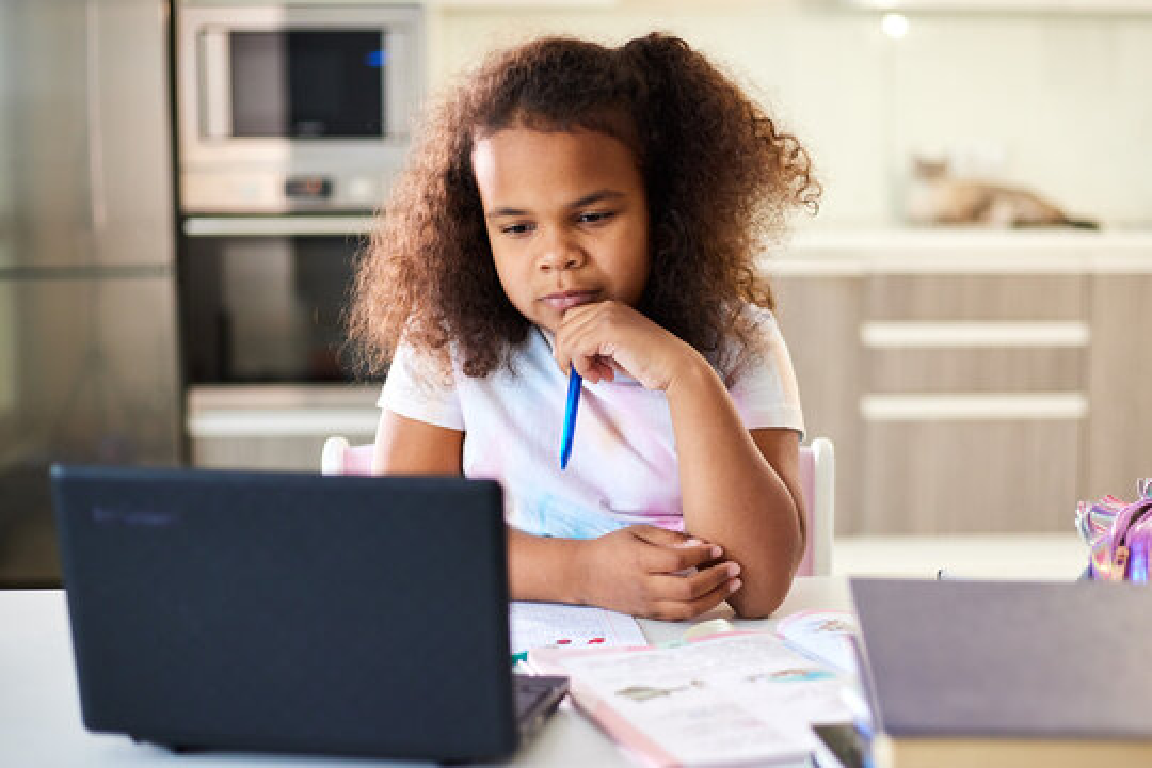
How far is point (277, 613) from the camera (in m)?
0.66
